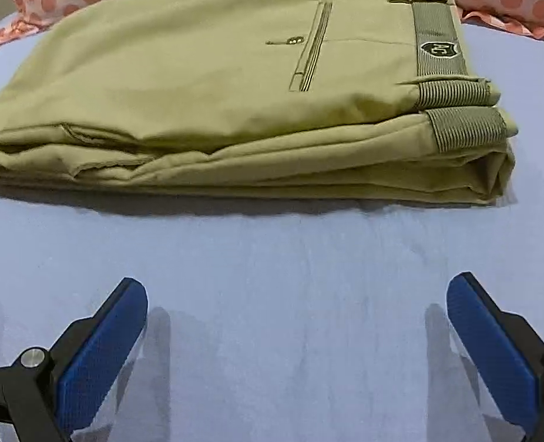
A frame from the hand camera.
**Question:** From where the camera is, is the spot at pixel <287, 419> the more distant one compared to the bed at pixel <357, 293>?
**Answer:** no

**Question:** In this picture, how far from the camera is the spot at pixel <66, 288>? Tell me briefly.
**Answer:** Roughly 13.1 cm from the viewpoint.

**Question:** From where the camera stands, is the spot at pixel <393, 347> or the spot at pixel <114, 158> closer? Tell me briefly.
**Answer:** The spot at pixel <393, 347>, I think.

**Question:** Is the separation between the spot at pixel <470, 223> and the camera under 30 cm?
**Answer:** yes

**Question:** The spot at pixel <437, 435> — depth? Tell me briefly.
**Answer:** 9.0 cm, roughly.

**Question:** I'd like the distance from the camera to the spot at pixel <417, 235>. Answer in a sentence.
**Answer:** The camera is 13.9 cm from the spot at pixel <417, 235>.

**Question:** How much is the distance from the bed at pixel <357, 293> to the spot at pixel <66, 288>? Tell me briefly.
**Answer:** Approximately 11.5 cm.

**Question:** Distance, the spot at pixel <470, 223> to the spot at pixel <287, 419>? Answer in a sentence.
**Answer:** It's about 10.8 cm.

